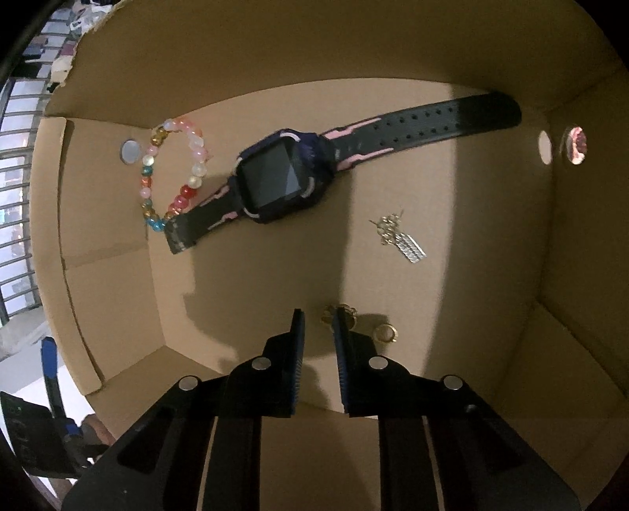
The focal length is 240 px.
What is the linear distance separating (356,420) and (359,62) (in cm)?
19.4

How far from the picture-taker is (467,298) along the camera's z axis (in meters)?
0.09

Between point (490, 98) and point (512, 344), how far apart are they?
116 millimetres

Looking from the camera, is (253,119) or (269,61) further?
(253,119)

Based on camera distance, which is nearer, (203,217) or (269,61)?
(269,61)

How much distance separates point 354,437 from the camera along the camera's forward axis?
0.393 ft

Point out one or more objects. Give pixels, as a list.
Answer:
- brown cardboard box (569, 244)

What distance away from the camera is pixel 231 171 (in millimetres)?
114

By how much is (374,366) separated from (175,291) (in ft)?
0.51

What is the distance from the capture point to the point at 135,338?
155mm

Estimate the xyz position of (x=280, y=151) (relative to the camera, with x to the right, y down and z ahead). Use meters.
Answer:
(-0.016, -0.041, 0.085)

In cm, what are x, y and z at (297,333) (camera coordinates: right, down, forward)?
(-0.9, 3.0, 9.2)

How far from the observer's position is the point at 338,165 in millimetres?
93

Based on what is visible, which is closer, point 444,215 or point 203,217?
point 444,215

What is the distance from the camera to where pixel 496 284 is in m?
0.09

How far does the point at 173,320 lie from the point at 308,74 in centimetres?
19.5

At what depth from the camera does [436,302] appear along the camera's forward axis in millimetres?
96

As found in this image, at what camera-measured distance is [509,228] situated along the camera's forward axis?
7.8cm
